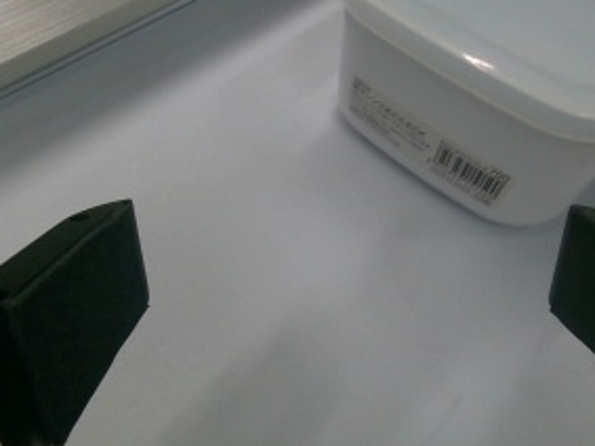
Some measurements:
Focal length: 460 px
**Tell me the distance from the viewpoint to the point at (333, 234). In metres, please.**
Estimated at 0.171 metres.

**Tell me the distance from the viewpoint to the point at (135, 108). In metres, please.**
Estimated at 0.204 metres.

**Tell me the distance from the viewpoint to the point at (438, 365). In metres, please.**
Estimated at 0.144 metres.

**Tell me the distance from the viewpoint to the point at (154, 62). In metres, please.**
Estimated at 0.221 metres.

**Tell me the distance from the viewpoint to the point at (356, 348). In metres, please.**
Estimated at 0.147 metres.

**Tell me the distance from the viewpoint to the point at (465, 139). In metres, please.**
Estimated at 0.147 metres.

